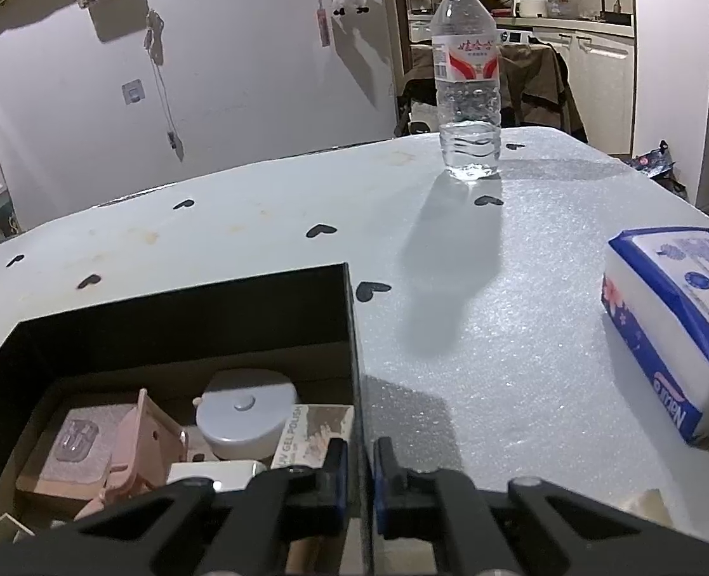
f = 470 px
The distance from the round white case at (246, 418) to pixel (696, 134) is 66 inches.
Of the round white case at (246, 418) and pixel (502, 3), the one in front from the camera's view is the round white case at (246, 418).
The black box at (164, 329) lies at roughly 9 inches from the camera.
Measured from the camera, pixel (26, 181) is 42 inches away.
